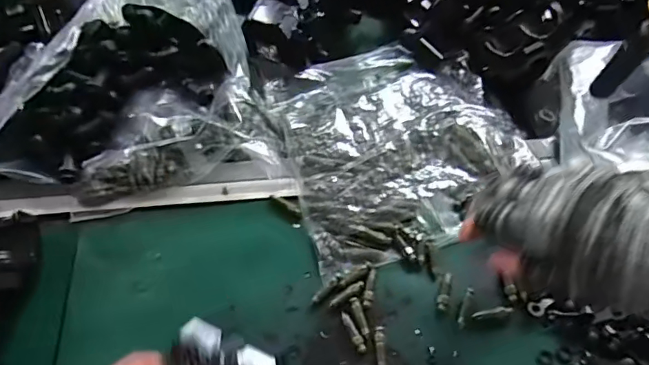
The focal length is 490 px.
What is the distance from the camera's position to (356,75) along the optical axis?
1.514ft

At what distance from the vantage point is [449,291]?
35.0 cm

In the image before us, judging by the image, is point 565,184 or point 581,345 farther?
point 581,345

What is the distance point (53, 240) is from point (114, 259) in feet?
0.157

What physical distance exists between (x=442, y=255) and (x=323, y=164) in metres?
0.114

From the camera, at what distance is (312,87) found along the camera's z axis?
0.450 metres

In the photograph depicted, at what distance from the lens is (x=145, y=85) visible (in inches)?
16.37

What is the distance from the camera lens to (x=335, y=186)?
1.243 feet

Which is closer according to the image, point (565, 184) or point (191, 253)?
point (565, 184)

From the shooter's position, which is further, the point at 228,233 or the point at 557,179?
the point at 228,233

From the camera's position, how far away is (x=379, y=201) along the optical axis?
374 mm

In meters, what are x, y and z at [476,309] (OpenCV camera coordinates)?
(0.105, 0.088, 0.343)

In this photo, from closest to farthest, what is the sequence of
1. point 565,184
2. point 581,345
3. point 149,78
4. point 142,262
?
point 565,184 → point 581,345 → point 142,262 → point 149,78

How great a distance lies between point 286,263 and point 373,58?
0.219 metres

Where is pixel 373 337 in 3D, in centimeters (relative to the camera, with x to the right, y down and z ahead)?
(3.3, 10.6, 33.7)

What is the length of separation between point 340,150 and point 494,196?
0.459 feet

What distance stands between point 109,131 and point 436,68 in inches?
11.51

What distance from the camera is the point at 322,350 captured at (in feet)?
1.106

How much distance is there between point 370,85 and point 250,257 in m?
0.194

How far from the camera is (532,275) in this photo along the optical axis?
0.272m

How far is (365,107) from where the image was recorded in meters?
0.415

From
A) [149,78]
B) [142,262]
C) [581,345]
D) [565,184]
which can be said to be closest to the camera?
[565,184]

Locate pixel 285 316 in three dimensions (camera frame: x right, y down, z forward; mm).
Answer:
(-27, 94, 348)
